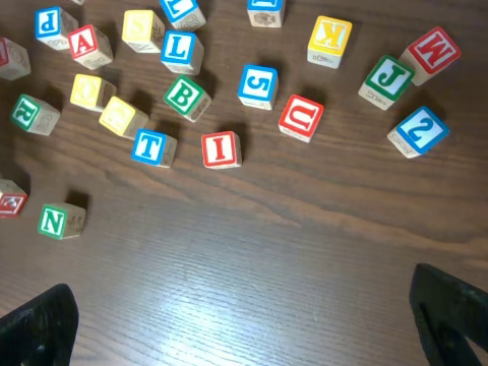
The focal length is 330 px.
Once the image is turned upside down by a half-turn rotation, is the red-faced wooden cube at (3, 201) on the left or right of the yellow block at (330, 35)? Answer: Right.
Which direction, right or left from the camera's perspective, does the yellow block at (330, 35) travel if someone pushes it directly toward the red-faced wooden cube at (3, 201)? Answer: Left.
